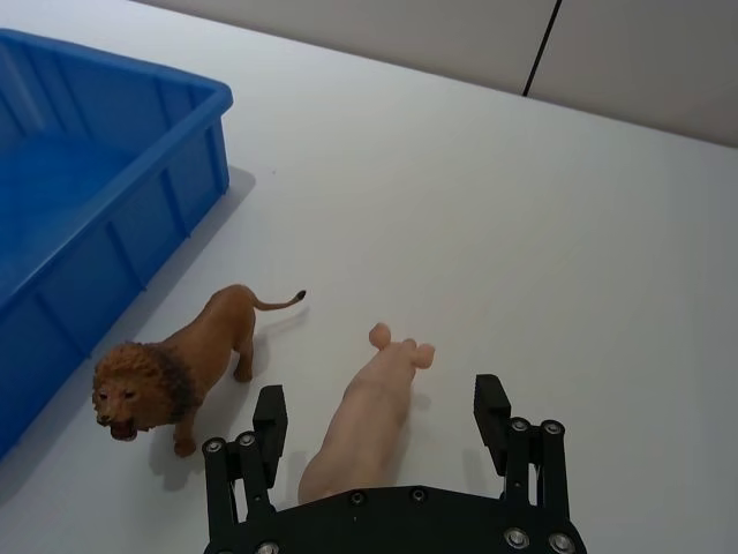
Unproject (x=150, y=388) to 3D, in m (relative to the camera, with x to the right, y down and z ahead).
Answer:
(-0.075, 0.039, 0.157)

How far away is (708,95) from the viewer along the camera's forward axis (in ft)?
1.361

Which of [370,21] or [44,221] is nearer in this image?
[44,221]

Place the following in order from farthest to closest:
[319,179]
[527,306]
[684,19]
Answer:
[684,19], [319,179], [527,306]

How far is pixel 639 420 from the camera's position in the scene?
237 mm

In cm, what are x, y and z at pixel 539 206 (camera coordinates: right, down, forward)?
(13.1, -5.4, 34.3)

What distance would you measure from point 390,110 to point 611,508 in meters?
0.345

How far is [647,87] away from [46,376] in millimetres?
521

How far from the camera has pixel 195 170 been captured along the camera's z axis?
0.906 ft

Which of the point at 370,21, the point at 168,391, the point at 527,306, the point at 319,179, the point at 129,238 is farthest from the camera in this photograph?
the point at 370,21

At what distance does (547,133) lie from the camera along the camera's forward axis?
1.337ft

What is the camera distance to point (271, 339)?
0.820 feet

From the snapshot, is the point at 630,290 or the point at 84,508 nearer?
the point at 84,508

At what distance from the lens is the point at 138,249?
24.7cm

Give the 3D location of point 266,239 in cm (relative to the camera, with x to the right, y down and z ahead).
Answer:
(-6.5, -2.5, 29.8)

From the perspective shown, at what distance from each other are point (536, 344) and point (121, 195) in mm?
234

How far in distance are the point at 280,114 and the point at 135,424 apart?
30.9 cm

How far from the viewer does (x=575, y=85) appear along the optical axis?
44.7cm

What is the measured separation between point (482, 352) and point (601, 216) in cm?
16.5

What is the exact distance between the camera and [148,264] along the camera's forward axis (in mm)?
260

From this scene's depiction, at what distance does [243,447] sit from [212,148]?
20.4 centimetres

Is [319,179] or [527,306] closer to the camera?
[527,306]

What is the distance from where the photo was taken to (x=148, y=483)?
7.80 inches
